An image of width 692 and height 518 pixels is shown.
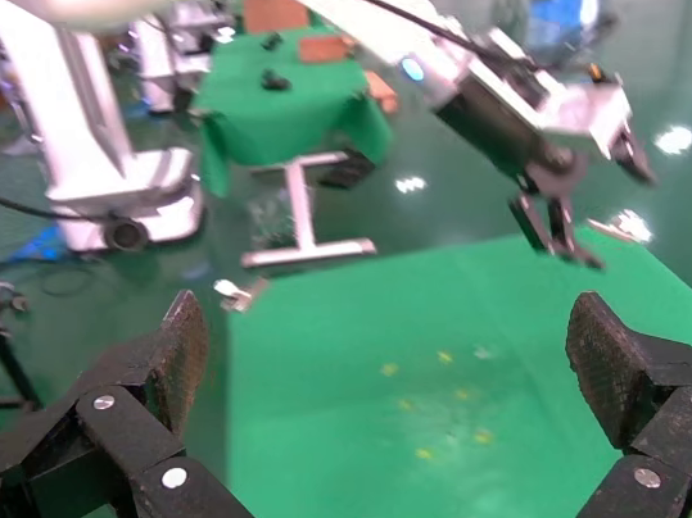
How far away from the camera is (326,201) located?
987mm

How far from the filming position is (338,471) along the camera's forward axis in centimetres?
51.4

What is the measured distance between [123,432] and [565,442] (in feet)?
1.719

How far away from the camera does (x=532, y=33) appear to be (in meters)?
1.761

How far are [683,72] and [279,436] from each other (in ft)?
4.913

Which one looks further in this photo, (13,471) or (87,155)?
(87,155)

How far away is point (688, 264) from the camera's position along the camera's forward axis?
773mm

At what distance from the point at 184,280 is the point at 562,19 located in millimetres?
1667

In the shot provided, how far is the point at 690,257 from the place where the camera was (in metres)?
0.790

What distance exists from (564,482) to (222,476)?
1.021 ft

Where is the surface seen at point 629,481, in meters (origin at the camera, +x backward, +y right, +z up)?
(-0.077, 0.040, -0.031)

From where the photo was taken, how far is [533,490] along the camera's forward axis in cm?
48.8

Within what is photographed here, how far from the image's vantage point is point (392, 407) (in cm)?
57.8

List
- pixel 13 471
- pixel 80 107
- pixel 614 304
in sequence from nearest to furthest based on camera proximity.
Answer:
pixel 13 471 → pixel 614 304 → pixel 80 107

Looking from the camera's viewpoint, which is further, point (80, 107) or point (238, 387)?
point (80, 107)

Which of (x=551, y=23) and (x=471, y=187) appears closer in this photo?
(x=471, y=187)

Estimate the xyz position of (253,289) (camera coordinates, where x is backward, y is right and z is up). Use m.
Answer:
(-0.773, -0.128, -0.042)

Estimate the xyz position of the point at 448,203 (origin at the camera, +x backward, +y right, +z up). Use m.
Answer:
(-0.979, 0.178, 0.097)

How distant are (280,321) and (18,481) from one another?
0.626 meters

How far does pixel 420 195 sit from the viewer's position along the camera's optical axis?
100.1 centimetres

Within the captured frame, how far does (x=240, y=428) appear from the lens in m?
0.563

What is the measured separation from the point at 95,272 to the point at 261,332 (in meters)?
0.359

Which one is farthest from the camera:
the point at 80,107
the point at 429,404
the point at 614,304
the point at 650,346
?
the point at 80,107
